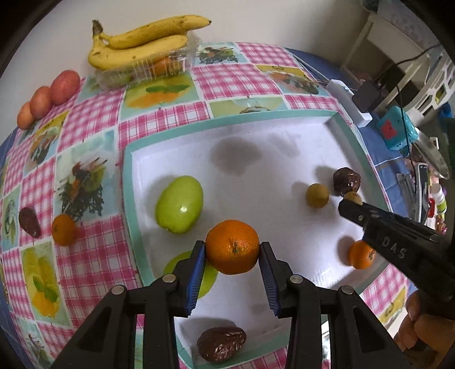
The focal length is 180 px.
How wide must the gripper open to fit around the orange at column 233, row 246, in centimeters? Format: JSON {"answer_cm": 3.4}
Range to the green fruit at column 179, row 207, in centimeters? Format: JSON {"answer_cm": 13.0}
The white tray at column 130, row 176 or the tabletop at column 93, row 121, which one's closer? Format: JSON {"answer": "white tray"}
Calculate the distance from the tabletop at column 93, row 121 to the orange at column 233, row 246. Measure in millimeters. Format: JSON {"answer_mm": 263}
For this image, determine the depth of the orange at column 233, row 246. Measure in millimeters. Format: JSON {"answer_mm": 100}
